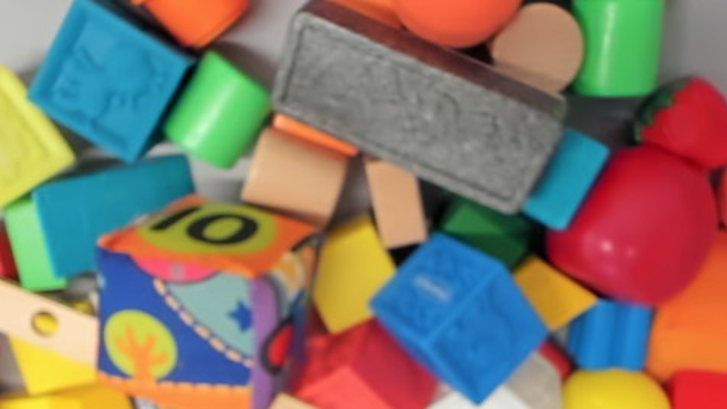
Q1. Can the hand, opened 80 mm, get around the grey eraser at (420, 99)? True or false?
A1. true

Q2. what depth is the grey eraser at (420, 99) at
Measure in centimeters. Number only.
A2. 34.1

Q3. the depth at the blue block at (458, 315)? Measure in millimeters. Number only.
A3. 354

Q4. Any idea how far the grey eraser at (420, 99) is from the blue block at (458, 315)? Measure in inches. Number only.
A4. 3.9

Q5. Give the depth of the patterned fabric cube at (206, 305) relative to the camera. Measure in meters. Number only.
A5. 0.324

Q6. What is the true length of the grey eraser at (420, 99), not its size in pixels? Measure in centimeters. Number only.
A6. 12.8

